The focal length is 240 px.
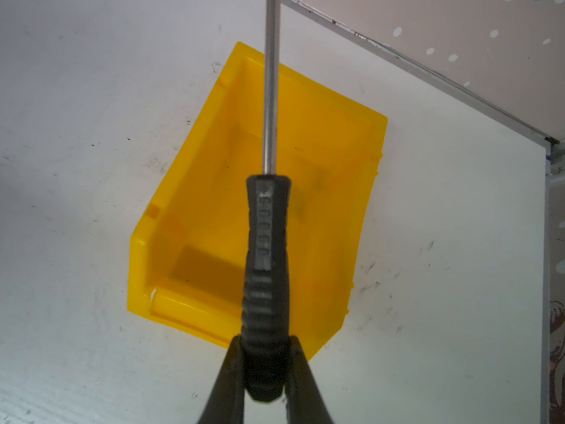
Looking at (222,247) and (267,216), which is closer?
(267,216)

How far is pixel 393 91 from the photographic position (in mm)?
298

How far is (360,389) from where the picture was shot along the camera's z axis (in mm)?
208

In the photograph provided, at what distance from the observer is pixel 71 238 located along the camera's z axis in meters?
0.178

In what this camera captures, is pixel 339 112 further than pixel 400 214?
No

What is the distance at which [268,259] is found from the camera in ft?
0.271

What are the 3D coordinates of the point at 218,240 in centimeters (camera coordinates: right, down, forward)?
(-5.5, 2.3, 20.2)

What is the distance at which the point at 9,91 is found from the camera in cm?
19.0

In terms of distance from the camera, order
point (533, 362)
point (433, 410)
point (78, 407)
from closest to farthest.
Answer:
1. point (78, 407)
2. point (433, 410)
3. point (533, 362)

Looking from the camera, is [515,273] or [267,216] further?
[515,273]

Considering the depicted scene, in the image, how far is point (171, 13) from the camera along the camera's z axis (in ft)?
0.815

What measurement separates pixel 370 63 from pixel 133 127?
274 mm

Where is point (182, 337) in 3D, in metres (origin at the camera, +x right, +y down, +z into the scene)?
(-0.077, 0.090, 0.183)

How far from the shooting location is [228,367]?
0.239 feet

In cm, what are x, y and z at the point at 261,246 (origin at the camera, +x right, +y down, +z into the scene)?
(-0.8, 1.1, 8.3)

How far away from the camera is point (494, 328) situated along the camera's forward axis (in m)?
0.254

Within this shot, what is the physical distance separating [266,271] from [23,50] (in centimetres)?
30.1

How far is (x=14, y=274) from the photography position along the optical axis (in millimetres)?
163

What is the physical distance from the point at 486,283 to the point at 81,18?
0.476 metres

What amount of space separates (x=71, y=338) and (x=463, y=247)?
1.176 feet

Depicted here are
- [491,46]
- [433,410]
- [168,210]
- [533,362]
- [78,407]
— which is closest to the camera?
[168,210]

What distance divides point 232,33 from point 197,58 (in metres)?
0.052

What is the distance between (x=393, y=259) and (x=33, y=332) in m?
0.297
